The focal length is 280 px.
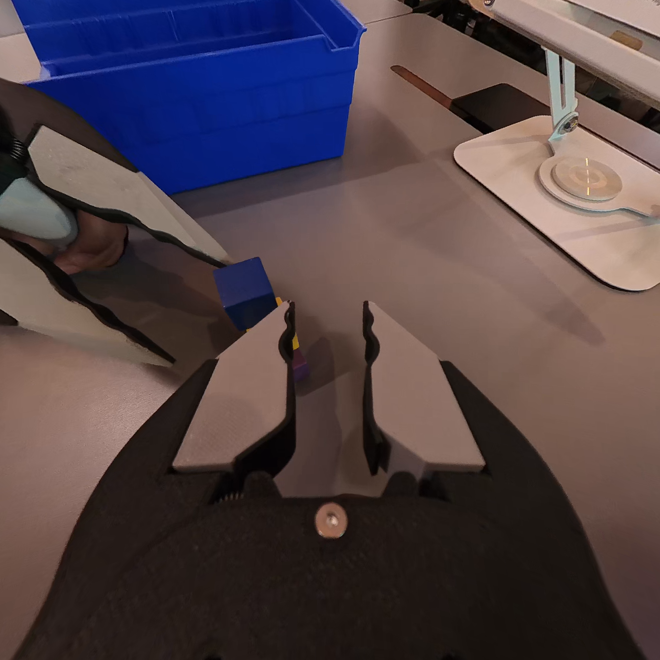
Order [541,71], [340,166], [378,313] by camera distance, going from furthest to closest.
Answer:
[541,71]
[340,166]
[378,313]

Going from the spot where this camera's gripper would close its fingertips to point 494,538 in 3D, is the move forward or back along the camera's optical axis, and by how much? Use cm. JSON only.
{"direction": "back", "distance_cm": 10.5}

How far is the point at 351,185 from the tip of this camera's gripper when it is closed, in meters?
0.193

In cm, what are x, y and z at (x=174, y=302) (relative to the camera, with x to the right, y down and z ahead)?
(-12.6, -2.2, 22.3)

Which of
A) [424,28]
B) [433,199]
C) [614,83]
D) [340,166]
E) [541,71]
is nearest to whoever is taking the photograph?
[614,83]

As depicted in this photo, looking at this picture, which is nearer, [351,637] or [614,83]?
[351,637]

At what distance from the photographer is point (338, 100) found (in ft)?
0.836

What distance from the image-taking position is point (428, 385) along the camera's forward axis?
8.4cm

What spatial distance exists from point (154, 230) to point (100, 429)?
136 millimetres

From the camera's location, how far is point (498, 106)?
0.357 metres

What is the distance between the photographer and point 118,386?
192 mm

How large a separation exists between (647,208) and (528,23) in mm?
204

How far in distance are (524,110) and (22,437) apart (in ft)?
1.938

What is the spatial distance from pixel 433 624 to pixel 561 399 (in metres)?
0.205

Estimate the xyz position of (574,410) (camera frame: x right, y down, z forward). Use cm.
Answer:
(16.1, 5.3, 18.3)

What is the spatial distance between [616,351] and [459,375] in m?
0.203

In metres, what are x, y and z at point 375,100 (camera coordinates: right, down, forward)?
(0.060, -0.302, 0.365)

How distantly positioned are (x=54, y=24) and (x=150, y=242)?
0.257m

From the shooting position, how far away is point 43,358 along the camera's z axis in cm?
20.2

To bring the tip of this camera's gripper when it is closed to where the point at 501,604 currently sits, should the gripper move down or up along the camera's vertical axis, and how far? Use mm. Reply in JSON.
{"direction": "down", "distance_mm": 55}

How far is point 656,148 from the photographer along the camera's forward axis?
1.029 ft

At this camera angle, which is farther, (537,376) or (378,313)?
(537,376)

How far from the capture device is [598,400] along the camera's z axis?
186 mm

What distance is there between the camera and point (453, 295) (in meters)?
0.225

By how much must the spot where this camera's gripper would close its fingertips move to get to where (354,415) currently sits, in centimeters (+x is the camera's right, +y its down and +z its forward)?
(1.7, 7.1, 3.0)

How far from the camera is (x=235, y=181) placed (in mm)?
291

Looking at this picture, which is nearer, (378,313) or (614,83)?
(378,313)
